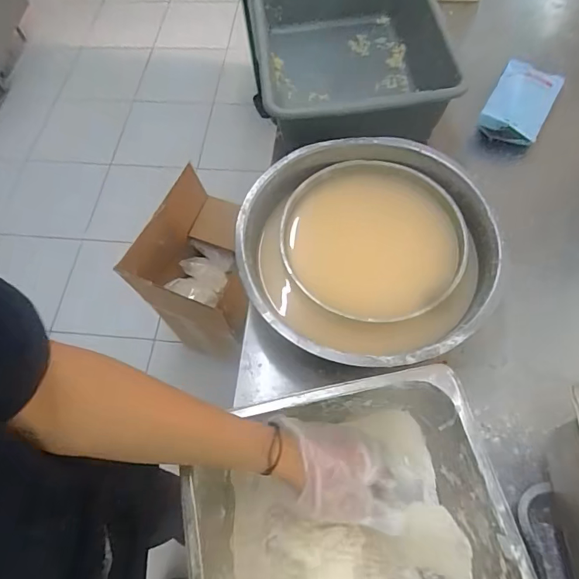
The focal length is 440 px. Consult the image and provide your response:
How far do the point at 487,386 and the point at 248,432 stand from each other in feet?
1.324

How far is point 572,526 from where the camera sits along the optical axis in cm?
52.3

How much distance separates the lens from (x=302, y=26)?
101.2 cm

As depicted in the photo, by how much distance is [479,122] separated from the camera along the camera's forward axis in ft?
2.713

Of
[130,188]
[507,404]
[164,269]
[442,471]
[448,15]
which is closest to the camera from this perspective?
[442,471]

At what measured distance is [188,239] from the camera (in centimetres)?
131.9

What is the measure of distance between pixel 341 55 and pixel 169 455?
1.045m

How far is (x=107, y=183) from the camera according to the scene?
208.3cm

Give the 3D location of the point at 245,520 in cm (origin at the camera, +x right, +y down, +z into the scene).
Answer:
(-5.6, 29.7, 56.4)

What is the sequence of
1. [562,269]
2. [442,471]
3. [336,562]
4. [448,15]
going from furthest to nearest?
[448,15] → [562,269] → [442,471] → [336,562]

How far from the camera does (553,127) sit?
808 mm

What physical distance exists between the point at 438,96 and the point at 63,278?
5.492 feet

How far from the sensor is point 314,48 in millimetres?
1080

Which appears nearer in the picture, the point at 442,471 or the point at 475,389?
the point at 442,471

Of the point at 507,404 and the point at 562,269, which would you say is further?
the point at 562,269

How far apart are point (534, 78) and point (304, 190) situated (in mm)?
556

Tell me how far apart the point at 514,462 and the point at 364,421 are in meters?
0.211

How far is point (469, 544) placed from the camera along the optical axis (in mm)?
532

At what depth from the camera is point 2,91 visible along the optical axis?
2112 mm

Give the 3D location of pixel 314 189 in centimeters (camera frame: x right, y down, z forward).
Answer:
(4.2, -16.6, 73.1)

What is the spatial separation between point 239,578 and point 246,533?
0.049m

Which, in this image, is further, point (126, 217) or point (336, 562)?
point (126, 217)

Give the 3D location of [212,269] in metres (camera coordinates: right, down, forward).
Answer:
(-0.241, -0.061, 1.368)
